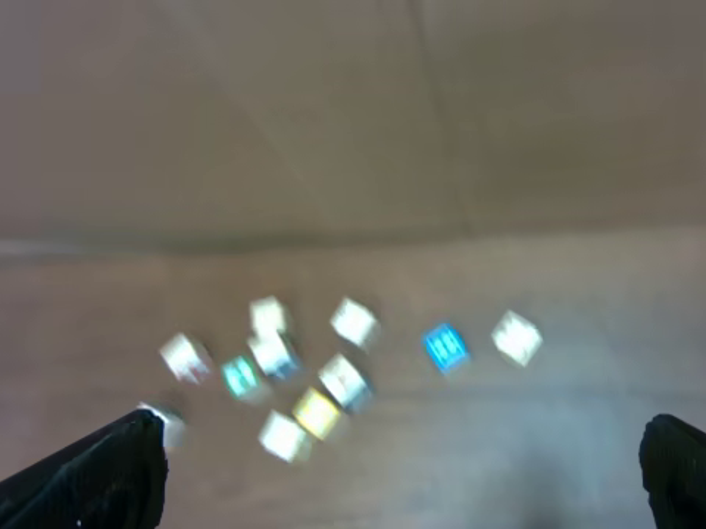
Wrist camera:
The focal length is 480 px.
Would pushing the white cube at (516,338) to the left, as seen from the camera, move it toward the yellow cube at (318,413)?
Answer: yes
If a spotlight sweeping sideways lit the pale printed cube at (286,440) first and then the white cube at (516,338), which way was it moving, right or left?
Answer: right
Suppose the image is rotated 180 degrees. Which of the white cube at (516,338) or the pale printed cube at (286,440) would end up nearer the top edge?
Answer: the pale printed cube
